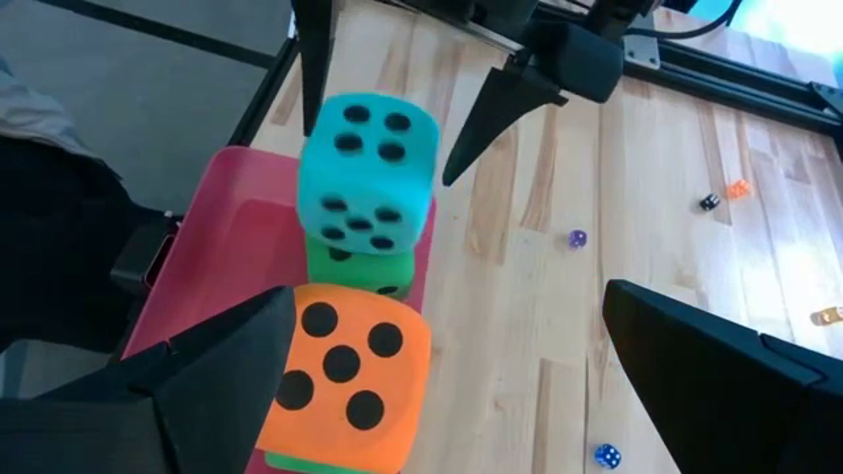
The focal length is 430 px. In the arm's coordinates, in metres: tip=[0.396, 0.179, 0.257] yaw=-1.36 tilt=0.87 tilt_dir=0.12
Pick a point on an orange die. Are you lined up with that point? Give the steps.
Orange die: pixel (340, 423)
Where the gripper would land, going straight down: (417, 383)
Gap right in the picture ≈ -0.034 m
Gap up in the picture ≈ -0.018 m
Picture right, in the arm's axes = (cos(yaw), sin(yaw)) = (cos(-1.36), sin(-1.36)) = (0.209, -0.978)
Picture up, in the arm's axes = (-sin(yaw), cos(yaw)) = (0.978, 0.209)
Move = gap right × picture right + gap up × picture up = -0.034 × (0.209, -0.978) + (-0.018) × (0.978, 0.209) = (-0.025, 0.029) m
Goal = tip + move = (0.396, 0.179) + (-0.025, 0.029) = (0.371, 0.208) m
Length of the move = √((-0.025)² + 0.029²) = 0.038 m
Lined up (within 0.02 m)? 0.038 ≥ 0.02, so no
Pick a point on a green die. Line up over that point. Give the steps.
Green die: pixel (378, 274)
Where the gripper would land, going straight down: (417, 383)
Gap right in the picture ≈ -0.020 m
Gap up in the picture ≈ 0.087 m
Picture right, in the arm's axes = (cos(yaw), sin(yaw)) = (cos(-1.36), sin(-1.36)) = (0.209, -0.978)
Picture up, in the arm's axes = (-sin(yaw), cos(yaw)) = (0.978, 0.209)
Move = gap right × picture right + gap up × picture up = -0.020 × (0.209, -0.978) + 0.087 × (0.978, 0.209) = (0.081, 0.038) m
Goal = tip + move = (0.396, 0.179) + (0.081, 0.038) = (0.477, 0.217) m
Length of the move = √(0.081² + 0.038²) = 0.089 m
Lined up before the move (within 0.02 m)? 0.089 ≥ 0.02, so no
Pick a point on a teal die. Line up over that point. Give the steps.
Teal die: pixel (366, 166)
Where the gripper would land, going straight down: (417, 383)
Gap right in the picture ≈ -0.031 m
Gap up in the picture ≈ 0.117 m
Picture right, in the arm's axes = (cos(yaw), sin(yaw)) = (cos(-1.36), sin(-1.36)) = (0.209, -0.978)
Picture up, in the arm's axes = (-sin(yaw), cos(yaw)) = (0.978, 0.209)
Move = gap right × picture right + gap up × picture up = -0.031 × (0.209, -0.978) + 0.117 × (0.978, 0.209) = (0.108, 0.055) m
Goal = tip + move = (0.396, 0.179) + (0.108, 0.055) = (0.504, 0.234) m
Length of the move = √(0.108² + 0.055²) = 0.121 m
Lined up before the move (within 0.02 m)? 0.121 ≥ 0.02, so no
